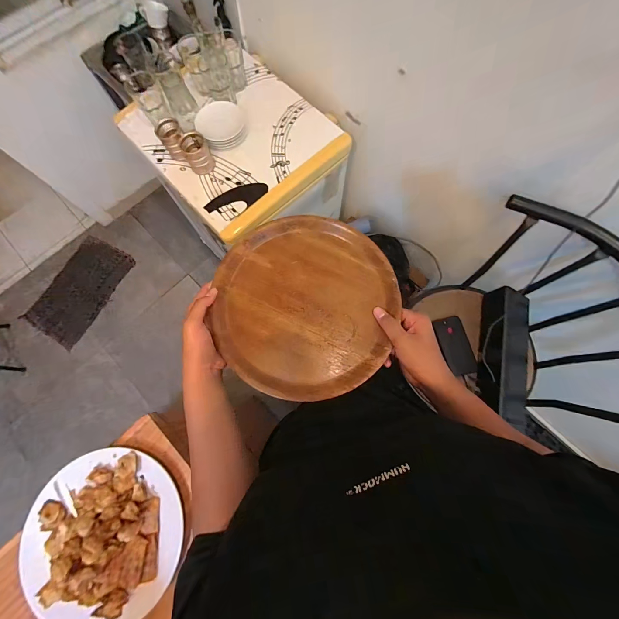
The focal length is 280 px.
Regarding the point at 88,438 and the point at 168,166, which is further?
the point at 88,438

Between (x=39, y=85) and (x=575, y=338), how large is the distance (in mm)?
2039

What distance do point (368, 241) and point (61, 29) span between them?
4.978 feet

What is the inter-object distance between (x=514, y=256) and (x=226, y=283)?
0.760 meters

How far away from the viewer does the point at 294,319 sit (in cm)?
44.7

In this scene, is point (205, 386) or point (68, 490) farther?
point (68, 490)

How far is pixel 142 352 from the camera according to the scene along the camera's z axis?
61.77 inches

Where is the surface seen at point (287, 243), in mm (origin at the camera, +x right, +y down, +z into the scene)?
(-37, -111, 471)

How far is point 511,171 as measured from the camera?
69.2cm

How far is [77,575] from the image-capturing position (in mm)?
394

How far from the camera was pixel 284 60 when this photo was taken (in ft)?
3.090

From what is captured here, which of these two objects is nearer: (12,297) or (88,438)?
(88,438)

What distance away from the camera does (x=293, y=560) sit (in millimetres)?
385

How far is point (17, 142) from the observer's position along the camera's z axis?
1.147 m

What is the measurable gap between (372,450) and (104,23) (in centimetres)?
176.6

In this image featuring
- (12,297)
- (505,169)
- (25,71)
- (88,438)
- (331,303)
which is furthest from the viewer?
(12,297)

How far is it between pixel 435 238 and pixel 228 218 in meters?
0.716

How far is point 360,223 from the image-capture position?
1.223m

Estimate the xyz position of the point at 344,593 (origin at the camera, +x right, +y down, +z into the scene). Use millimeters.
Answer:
(45, 367, 363)

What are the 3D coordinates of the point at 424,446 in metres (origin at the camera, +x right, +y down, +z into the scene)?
(0.165, 0.196, 0.401)

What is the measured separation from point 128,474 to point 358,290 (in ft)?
1.563

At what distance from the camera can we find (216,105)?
0.843 meters

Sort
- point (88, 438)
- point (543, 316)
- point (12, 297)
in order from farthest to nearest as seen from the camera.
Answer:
point (12, 297)
point (88, 438)
point (543, 316)
